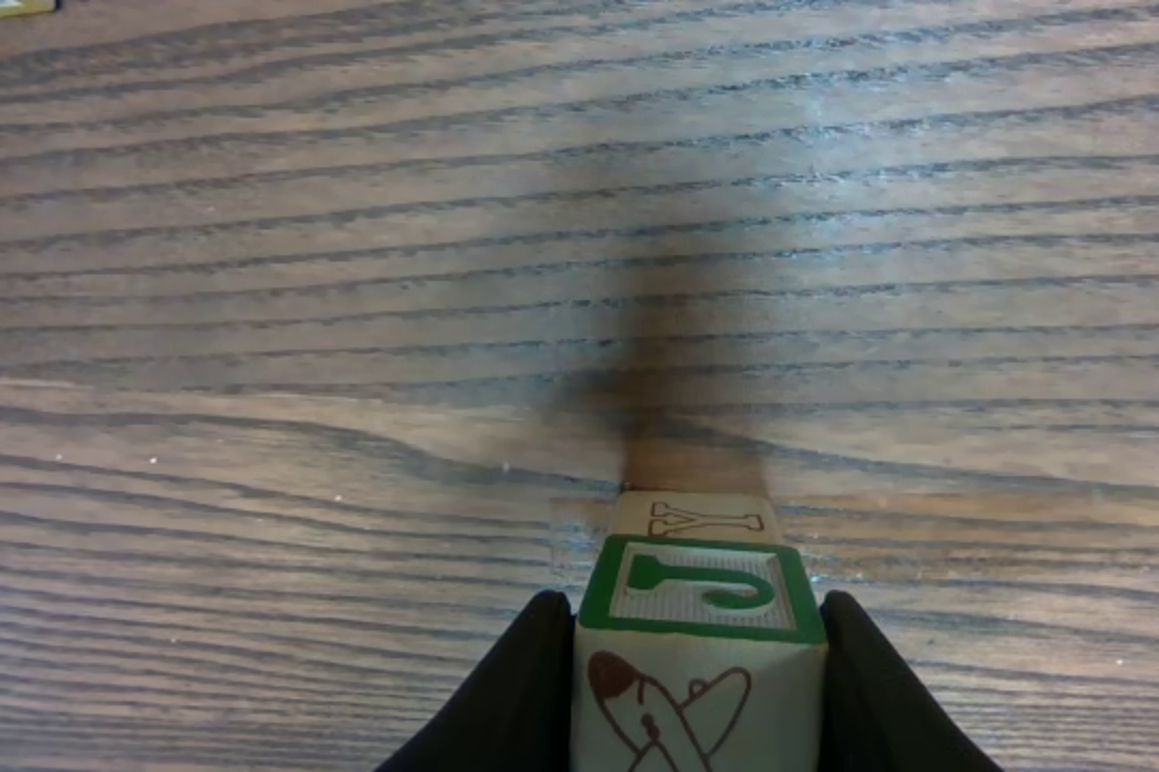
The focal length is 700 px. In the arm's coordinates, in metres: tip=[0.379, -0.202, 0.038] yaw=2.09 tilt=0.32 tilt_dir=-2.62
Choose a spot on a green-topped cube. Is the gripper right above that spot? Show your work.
Green-topped cube: pixel (696, 595)
Where the gripper would land: (669, 634)
Gap right in the image ≈ 0.004 m
Gap up in the image ≈ 0.008 m
Image right, in the arm's axes = (cos(yaw), sin(yaw)) = (cos(2.09), sin(2.09)) = (-0.496, 0.868)
Image up, in the arm's axes = (-sin(yaw), cos(yaw)) = (-0.868, -0.496)
Move = gap right × image right + gap up × image up = 0.004 × (-0.496, 0.868) + 0.008 × (-0.868, -0.496) = (-0.009, 0.000) m
New position = tip + move = (0.379, -0.202) + (-0.009, 0.000) = (0.370, -0.202) m
Length of the move = √((-0.009)² + 0.000²) = 0.009 m
Lined up (within 0.02 m)? 0.009 < 0.02, so yes
